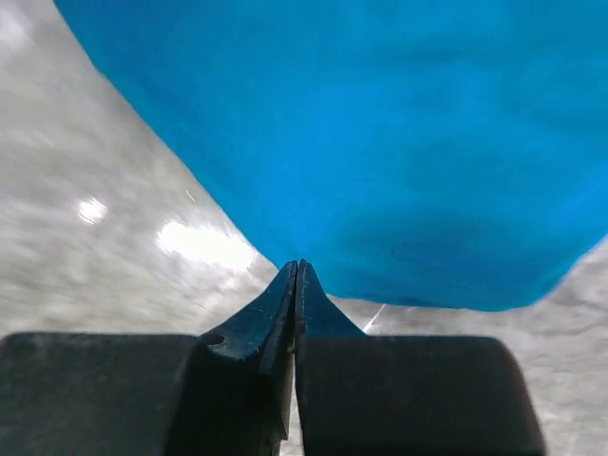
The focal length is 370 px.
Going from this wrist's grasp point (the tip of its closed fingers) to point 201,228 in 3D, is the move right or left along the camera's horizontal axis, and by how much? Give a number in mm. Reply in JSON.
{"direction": "left", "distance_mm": 57}

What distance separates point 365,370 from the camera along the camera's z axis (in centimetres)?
3.2

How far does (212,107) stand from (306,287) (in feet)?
0.400

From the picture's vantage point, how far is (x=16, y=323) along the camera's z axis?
8.88 inches

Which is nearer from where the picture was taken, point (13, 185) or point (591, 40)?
point (591, 40)

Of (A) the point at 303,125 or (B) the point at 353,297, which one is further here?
(B) the point at 353,297

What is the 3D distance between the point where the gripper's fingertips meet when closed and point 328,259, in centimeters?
5.8

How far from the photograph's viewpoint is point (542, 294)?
0.696ft

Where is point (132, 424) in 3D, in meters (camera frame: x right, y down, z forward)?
(-0.014, 0.016, 0.029)

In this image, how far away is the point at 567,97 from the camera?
0.594 ft

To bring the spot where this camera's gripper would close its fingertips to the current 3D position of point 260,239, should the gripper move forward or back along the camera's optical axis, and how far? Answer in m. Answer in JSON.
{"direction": "forward", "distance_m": 0.062}

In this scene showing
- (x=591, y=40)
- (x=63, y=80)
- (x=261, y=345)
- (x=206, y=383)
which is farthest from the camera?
(x=63, y=80)

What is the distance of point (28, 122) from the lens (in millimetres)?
207

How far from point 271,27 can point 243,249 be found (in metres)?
0.117

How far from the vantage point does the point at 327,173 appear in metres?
0.194

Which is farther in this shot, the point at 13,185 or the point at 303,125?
the point at 13,185

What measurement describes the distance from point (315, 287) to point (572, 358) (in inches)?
7.72

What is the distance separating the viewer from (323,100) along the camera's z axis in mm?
187

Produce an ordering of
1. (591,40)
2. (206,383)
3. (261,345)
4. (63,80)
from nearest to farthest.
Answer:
(206,383), (261,345), (591,40), (63,80)

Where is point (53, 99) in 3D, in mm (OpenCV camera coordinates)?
(-143, -70, 205)

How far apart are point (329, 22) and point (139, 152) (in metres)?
0.123

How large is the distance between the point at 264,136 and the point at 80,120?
107mm

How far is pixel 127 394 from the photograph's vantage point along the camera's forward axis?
3.1 cm

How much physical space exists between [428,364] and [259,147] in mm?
174

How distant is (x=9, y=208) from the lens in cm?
21.5

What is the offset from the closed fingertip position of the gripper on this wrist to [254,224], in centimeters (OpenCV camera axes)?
(-2.7, -1.9, 5.9)

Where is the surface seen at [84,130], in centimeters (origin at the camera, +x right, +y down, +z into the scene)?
(-12.7, -5.3, 20.7)
